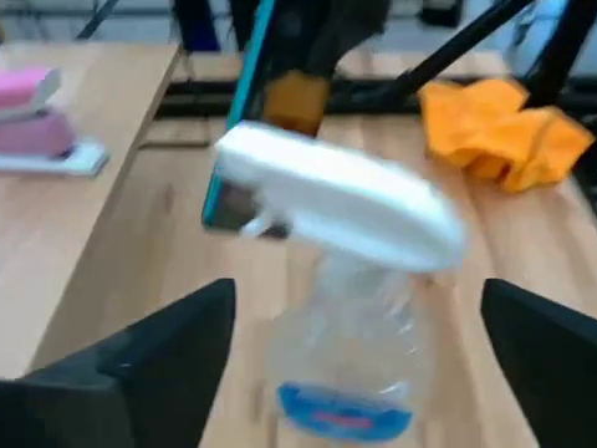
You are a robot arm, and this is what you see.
**Question:** Tell me the distance from the viewpoint to the spot at 51,85. Round it.
**Answer:** Looks like 12 in.

**Question:** the depth at the spot at 524,214? Round it.
**Answer:** Roughly 18 in from the viewpoint.

**Question:** Range to the spot at 233,152? Round it.
**Answer:** Roughly 6 in.

**Question:** how much farther is the spot at 561,274 compared to the spot at 106,214
Round it.
**Answer:** The gap is 4 in.

**Question:** Which one is more distant from the lens: the spot at 199,385 or the spot at 348,196?
**Answer:** That would be the spot at 348,196.

